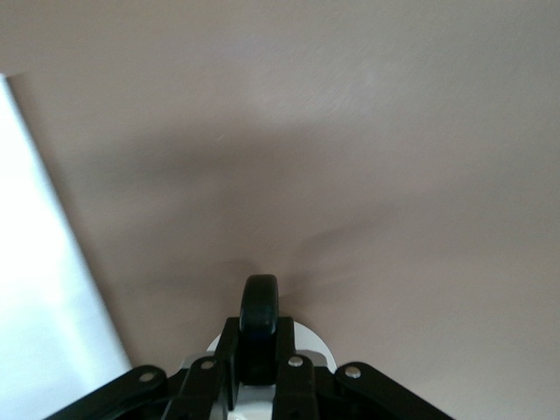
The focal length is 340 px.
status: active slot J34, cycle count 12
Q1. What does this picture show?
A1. A black gripper points at a plain beige-grey surface with soft shadows, with a rounded white object partly hidden behind the gripper and a bright pale-blue area on the left.

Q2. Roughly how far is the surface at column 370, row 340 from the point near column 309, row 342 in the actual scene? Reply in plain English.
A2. approx 4.5 cm

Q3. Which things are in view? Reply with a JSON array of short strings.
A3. ["black gripper", "rounded white object", "beige-grey surface", "bright pale-blue area"]

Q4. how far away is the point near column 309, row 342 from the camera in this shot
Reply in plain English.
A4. It's 21.0 cm away.

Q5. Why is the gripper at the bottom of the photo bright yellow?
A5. The gripper isn't yellow; it's black.

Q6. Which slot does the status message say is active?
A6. Slot J34

